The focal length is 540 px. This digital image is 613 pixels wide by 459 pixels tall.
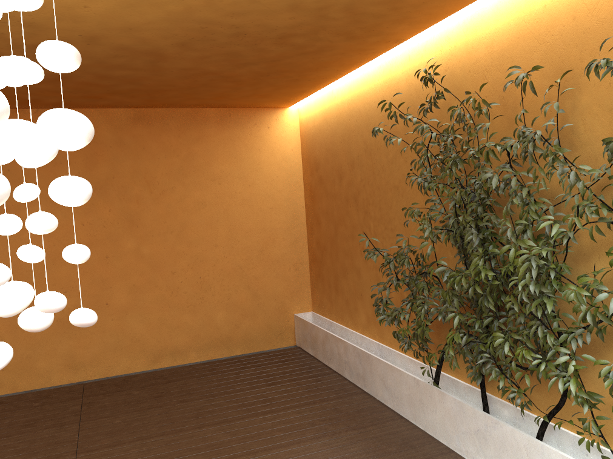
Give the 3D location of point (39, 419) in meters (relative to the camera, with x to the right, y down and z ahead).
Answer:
(-2.43, 1.73, 4.88)

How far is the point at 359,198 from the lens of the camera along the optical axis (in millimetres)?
5371

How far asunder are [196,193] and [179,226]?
433 mm

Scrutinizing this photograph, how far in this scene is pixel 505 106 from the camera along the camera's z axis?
3366mm

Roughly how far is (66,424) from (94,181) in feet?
8.39

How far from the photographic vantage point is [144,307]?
6.17m

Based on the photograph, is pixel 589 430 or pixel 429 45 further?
pixel 429 45

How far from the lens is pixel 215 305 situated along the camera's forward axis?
254 inches

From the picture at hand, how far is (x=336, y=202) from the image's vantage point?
19.4ft

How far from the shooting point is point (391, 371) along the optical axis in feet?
14.9

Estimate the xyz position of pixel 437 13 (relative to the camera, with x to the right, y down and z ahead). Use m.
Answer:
(0.86, -1.42, 3.53)

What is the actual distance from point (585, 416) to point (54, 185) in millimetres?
2940

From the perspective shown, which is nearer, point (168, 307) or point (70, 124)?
point (70, 124)

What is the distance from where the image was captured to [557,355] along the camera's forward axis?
3145 millimetres

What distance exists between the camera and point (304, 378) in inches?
216

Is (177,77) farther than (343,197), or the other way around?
(343,197)

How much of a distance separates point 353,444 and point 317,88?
3536 mm

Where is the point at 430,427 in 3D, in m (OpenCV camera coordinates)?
(0.93, 1.48, 4.03)

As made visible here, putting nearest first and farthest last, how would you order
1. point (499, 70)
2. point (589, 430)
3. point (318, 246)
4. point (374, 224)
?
point (589, 430)
point (499, 70)
point (374, 224)
point (318, 246)

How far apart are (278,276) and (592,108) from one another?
4.52 metres

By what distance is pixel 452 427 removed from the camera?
377cm

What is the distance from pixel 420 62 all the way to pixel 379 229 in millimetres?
1566

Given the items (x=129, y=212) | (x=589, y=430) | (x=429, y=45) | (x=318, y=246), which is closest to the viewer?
(x=589, y=430)
